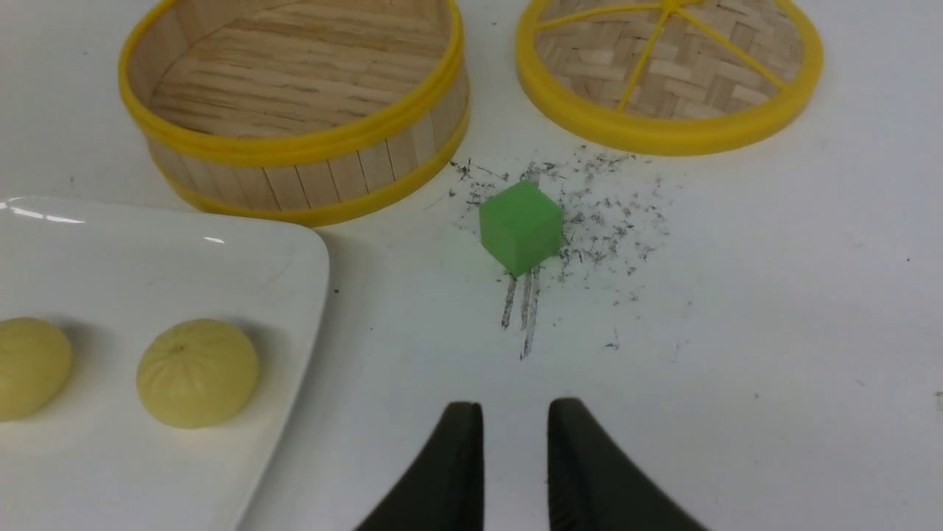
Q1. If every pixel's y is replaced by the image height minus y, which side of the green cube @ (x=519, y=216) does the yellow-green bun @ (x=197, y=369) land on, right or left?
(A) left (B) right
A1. (A) left

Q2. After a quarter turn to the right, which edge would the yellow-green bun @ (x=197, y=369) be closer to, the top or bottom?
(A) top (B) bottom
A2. (A) top

